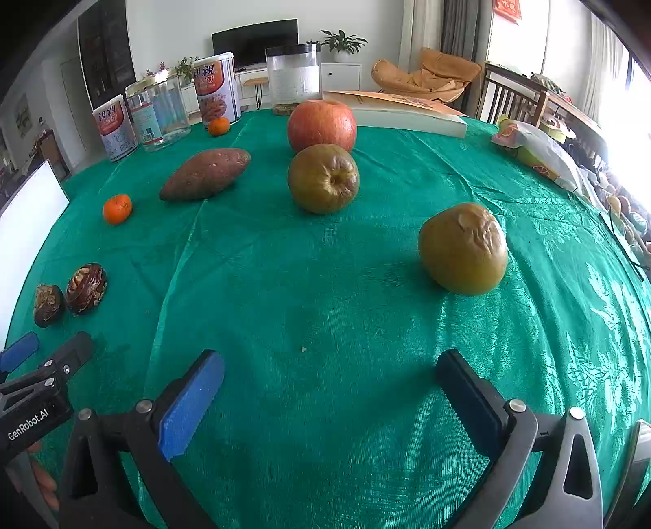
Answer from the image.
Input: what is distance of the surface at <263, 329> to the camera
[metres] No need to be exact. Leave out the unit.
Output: 0.12
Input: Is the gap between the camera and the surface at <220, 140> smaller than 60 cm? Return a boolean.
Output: True
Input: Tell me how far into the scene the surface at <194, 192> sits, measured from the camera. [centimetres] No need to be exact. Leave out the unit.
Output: 17
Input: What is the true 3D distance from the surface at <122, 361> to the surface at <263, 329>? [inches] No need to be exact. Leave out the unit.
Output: 4
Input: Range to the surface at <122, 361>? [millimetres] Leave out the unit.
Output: 104
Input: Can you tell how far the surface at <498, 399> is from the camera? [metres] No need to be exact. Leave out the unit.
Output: 0.06
